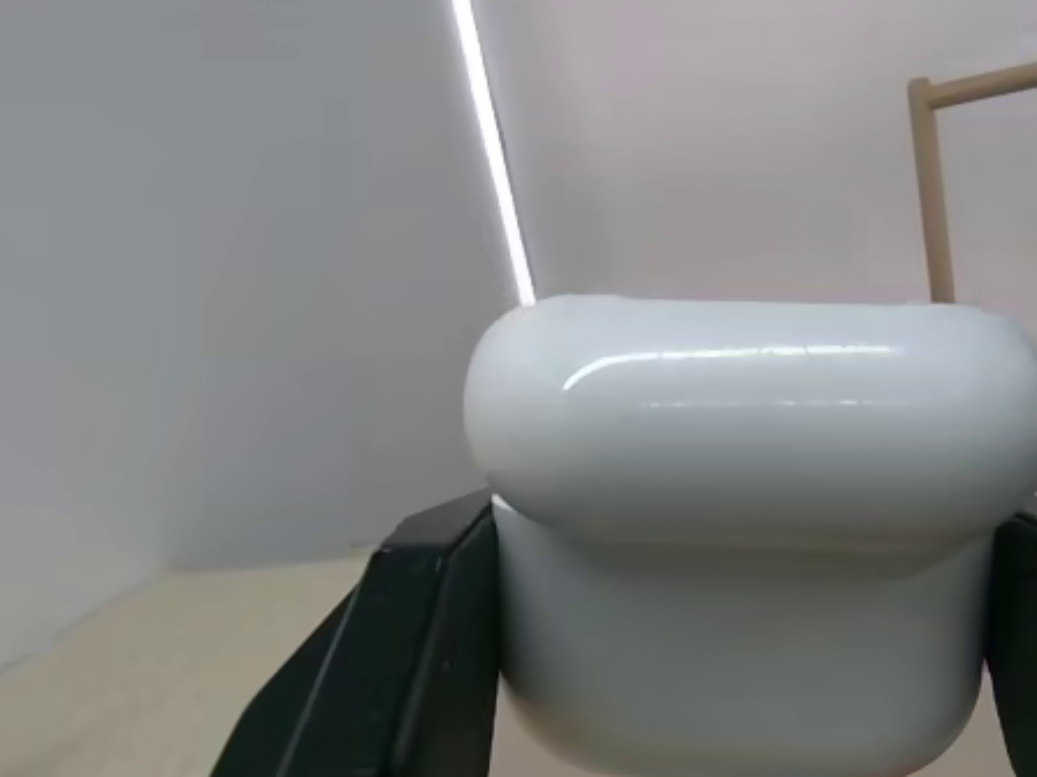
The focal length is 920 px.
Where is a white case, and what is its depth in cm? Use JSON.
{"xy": [762, 534], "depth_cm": 7.8}
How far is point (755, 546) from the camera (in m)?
0.08
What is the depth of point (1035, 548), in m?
0.08
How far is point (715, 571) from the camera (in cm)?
8.4
